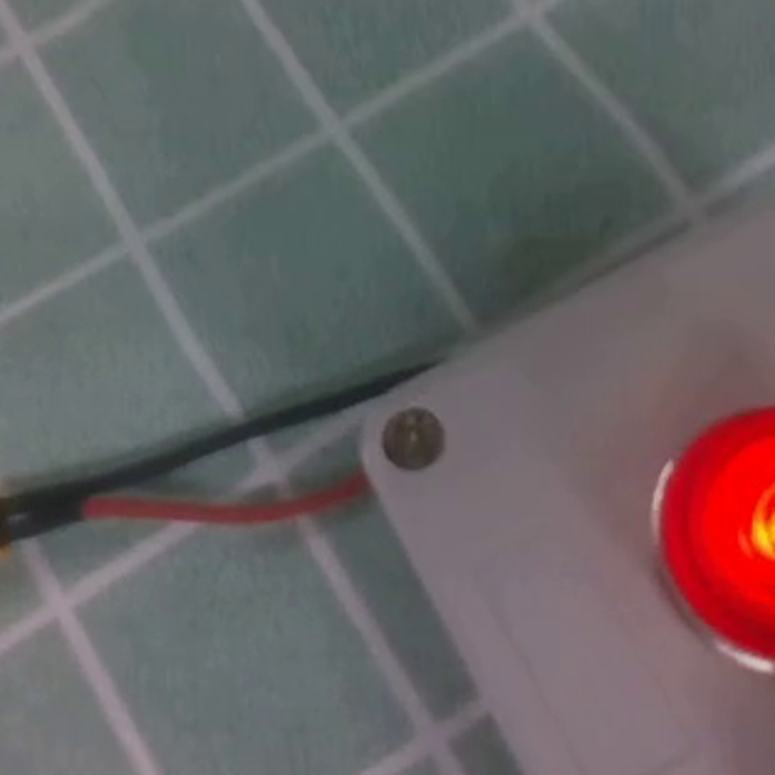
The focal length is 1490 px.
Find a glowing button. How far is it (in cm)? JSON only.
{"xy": [751, 528], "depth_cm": 16.0}
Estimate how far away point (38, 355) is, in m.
0.260
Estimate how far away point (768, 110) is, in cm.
25.2
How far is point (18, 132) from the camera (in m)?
0.275
